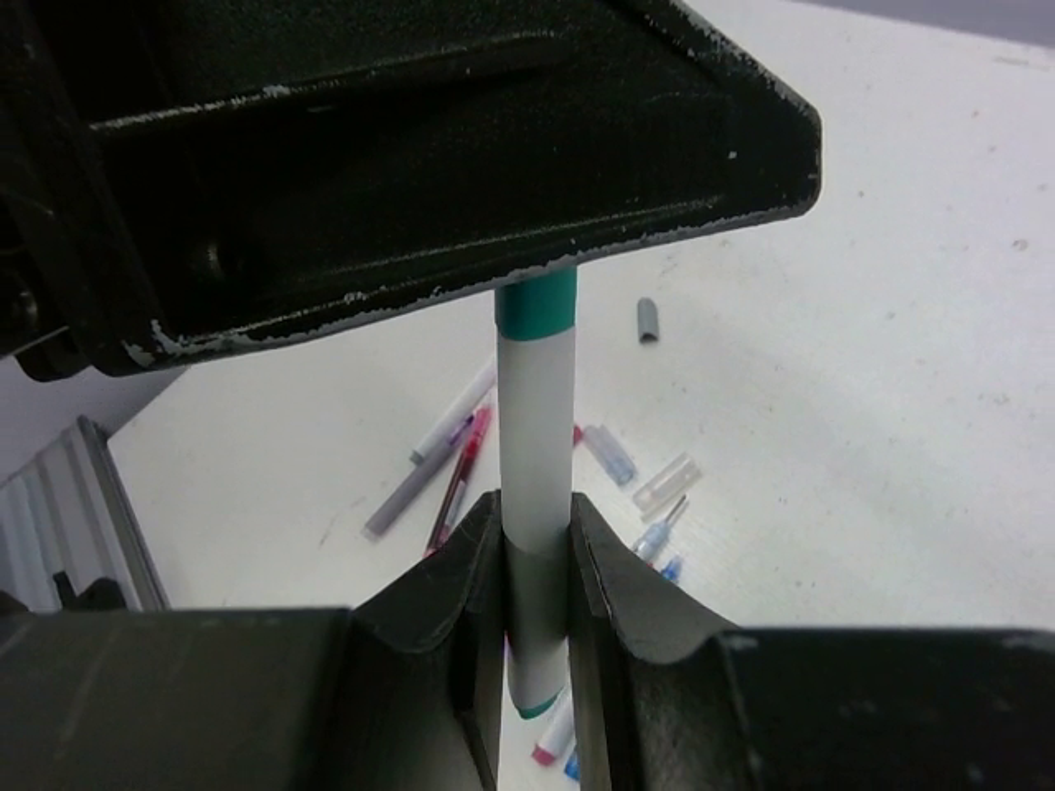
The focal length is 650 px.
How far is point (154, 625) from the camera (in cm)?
3.5
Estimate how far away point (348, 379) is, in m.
0.503
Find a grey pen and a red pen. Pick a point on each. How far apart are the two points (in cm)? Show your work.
Grey pen: at (422, 473), depth ≈ 42.4 cm
Red pen: at (455, 490), depth ≈ 40.9 cm
Offset across the image ≈ 2.5 cm
Depth offset = 42.4 - 40.9 = 1.5 cm
Distance = √(offset across the image² + depth offset²) = √(2.5² + 1.5²) = 2.9 cm
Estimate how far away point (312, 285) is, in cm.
7.2
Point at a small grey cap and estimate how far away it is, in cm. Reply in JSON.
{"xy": [647, 308], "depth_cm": 43.1}
